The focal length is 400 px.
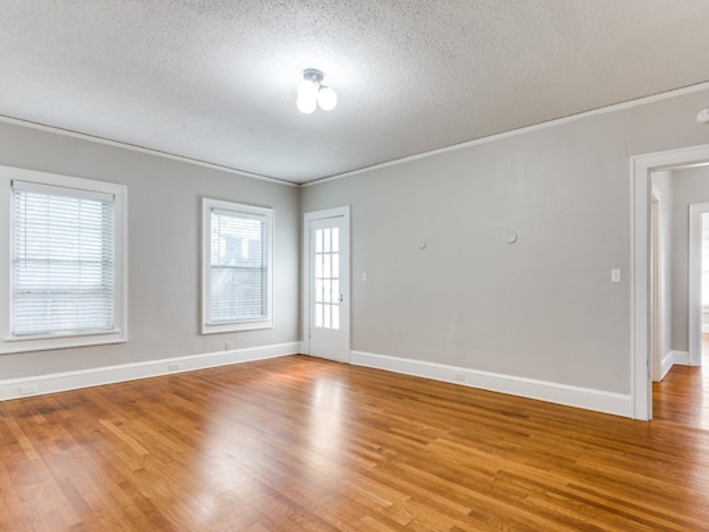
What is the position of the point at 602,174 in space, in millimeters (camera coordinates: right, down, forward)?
(2277, -834, 3586)

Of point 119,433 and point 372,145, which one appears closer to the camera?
point 119,433

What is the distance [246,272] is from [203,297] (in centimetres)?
75

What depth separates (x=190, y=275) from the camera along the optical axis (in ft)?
18.1

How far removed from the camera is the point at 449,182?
4.78 meters

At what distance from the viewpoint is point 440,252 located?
15.9 feet

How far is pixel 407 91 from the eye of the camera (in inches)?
134

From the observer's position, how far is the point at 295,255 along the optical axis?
6.75 m

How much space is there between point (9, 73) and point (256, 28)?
2.15 meters

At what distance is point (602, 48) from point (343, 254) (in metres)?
4.05

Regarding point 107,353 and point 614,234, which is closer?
point 614,234

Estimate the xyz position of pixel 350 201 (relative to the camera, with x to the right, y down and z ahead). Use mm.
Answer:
(-46, -949, 5981)

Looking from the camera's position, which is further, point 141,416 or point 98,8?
point 141,416

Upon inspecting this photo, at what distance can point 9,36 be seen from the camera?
2.78 meters

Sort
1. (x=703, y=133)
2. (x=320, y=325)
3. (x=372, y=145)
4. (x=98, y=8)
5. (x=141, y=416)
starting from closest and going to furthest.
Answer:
1. (x=98, y=8)
2. (x=703, y=133)
3. (x=141, y=416)
4. (x=372, y=145)
5. (x=320, y=325)

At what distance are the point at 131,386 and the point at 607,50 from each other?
18.0 ft

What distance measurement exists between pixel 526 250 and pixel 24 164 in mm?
5199

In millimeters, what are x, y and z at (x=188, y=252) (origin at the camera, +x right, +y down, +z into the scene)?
(-2189, -172, 5513)

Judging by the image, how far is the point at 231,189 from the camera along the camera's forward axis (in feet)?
19.6

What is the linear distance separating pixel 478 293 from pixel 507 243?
0.64 m

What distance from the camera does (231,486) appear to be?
241 cm

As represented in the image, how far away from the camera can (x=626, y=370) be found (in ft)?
11.1

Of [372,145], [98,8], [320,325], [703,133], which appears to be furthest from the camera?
[320,325]
